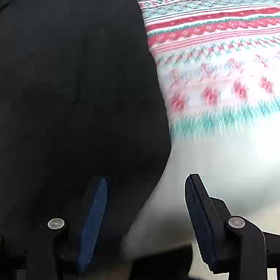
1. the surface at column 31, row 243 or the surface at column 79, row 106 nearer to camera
The surface at column 31, row 243
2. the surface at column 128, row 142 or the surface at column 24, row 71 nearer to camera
The surface at column 128, row 142
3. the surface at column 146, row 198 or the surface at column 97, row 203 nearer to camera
The surface at column 97, row 203
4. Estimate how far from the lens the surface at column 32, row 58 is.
23.8cm
